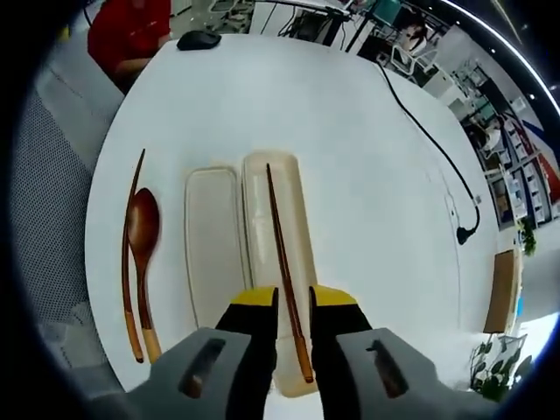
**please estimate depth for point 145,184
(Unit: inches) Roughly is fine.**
Point 145,184 is at a depth of 6 inches.

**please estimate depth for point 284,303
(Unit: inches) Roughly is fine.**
Point 284,303 is at a depth of 6 inches.

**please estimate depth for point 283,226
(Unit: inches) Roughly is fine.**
Point 283,226 is at a depth of 7 inches.

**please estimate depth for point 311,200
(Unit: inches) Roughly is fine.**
Point 311,200 is at a depth of 8 inches.

